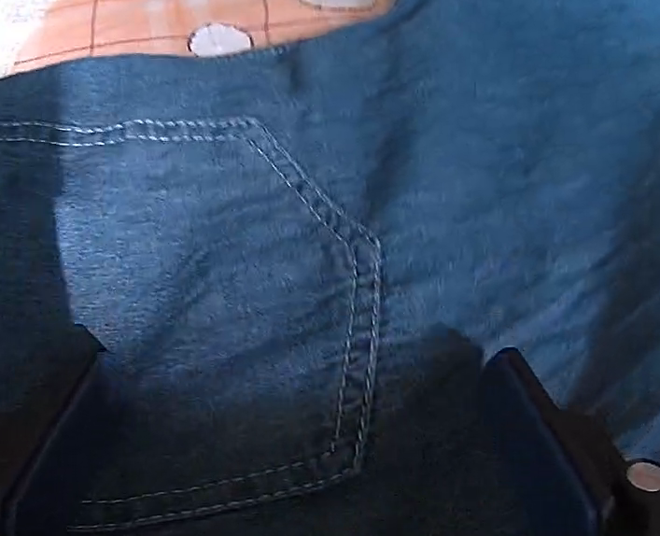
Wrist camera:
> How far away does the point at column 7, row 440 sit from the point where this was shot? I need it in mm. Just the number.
73
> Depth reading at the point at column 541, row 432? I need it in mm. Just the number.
85
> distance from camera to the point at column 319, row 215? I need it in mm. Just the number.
141
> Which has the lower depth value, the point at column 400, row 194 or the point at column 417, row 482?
point at column 417, row 482
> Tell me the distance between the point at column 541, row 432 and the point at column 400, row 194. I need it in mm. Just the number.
77
